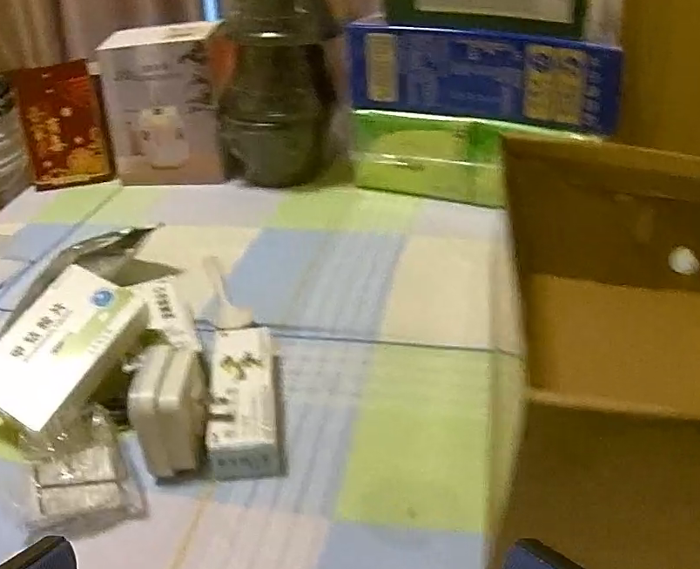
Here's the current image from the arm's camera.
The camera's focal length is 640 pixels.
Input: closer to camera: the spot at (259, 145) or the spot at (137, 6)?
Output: The spot at (259, 145)
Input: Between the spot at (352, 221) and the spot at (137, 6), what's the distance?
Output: About 46.8 inches
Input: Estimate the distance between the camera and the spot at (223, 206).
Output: About 26.7 inches
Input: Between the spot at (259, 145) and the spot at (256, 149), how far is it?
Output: About 0.3 inches
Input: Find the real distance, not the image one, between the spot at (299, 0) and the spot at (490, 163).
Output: About 9.8 inches
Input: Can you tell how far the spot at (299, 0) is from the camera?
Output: About 23.9 inches
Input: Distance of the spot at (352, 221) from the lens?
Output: About 25.4 inches
